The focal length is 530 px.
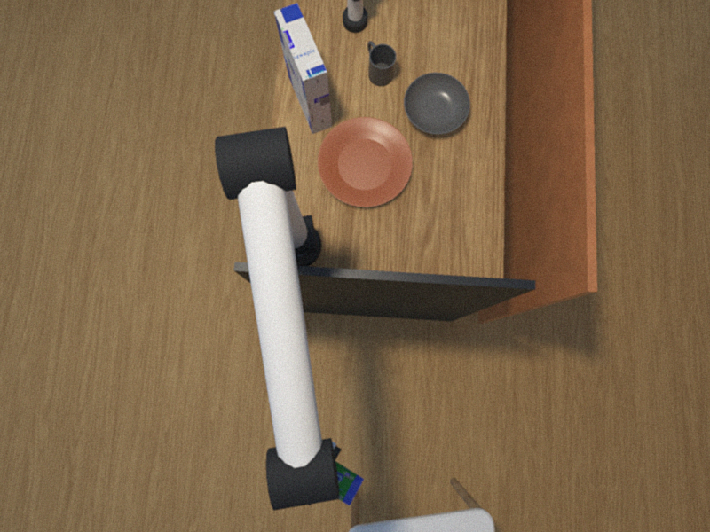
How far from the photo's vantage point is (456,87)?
142.8cm

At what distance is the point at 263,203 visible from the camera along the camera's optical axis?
2.413 ft

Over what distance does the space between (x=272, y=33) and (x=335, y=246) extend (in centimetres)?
140.9

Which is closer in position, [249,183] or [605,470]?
[249,183]

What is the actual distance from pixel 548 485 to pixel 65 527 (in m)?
1.833

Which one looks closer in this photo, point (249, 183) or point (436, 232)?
point (249, 183)

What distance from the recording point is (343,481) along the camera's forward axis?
102.0 cm

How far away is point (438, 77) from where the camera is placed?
1.429 meters

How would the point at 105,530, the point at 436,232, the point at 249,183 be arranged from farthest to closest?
the point at 105,530, the point at 436,232, the point at 249,183

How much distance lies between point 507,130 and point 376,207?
2.418 feet

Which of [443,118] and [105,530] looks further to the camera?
[105,530]

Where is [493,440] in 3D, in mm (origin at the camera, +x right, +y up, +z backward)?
(534, -675, -2039)

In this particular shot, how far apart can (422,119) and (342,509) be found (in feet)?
4.765

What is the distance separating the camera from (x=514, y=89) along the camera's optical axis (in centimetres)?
179.7

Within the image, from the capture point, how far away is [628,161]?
224.1 cm

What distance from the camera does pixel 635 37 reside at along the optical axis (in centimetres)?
234.3

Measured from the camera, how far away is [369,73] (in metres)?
1.429

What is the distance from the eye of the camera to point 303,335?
77.8 centimetres

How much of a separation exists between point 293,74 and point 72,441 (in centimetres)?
164.8

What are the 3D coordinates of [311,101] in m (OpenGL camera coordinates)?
(-0.103, 0.394, -1.260)

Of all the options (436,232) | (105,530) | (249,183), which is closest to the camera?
(249,183)

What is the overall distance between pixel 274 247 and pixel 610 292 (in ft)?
5.959

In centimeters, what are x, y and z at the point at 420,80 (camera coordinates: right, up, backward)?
(17.6, 50.3, -142.4)
